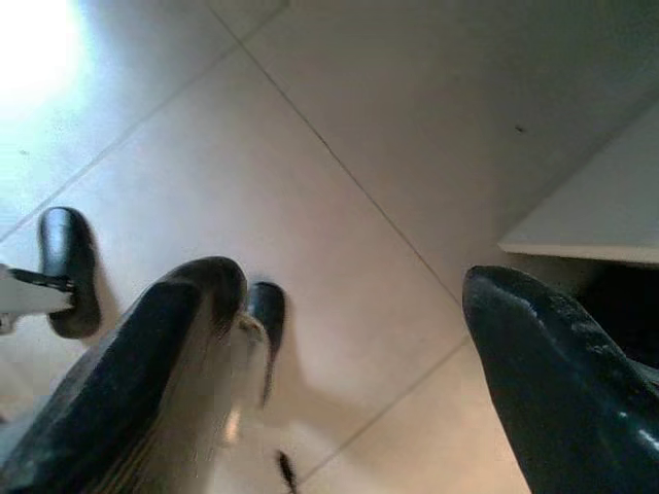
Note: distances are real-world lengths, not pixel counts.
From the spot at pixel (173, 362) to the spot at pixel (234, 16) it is 69.0 centimetres.
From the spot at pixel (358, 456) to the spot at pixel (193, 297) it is 69.2 centimetres.
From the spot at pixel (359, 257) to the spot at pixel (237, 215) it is 20.2 centimetres.
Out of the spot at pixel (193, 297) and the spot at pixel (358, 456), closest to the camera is the spot at pixel (193, 297).
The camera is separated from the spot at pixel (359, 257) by 66.2 centimetres.
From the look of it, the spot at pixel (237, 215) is 64.3 centimetres from the camera.
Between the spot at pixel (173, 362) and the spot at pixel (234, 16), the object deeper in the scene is the spot at pixel (234, 16).
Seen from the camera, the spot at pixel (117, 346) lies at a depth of 6.1 centimetres.
